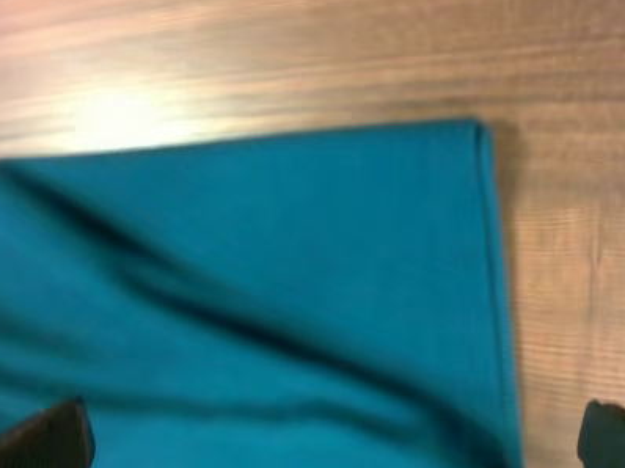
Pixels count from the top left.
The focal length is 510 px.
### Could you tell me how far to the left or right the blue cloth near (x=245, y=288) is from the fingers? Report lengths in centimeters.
5.8 left

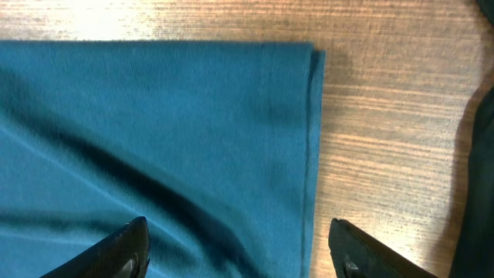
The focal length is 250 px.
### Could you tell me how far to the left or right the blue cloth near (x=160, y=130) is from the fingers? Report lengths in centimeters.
5.3 left

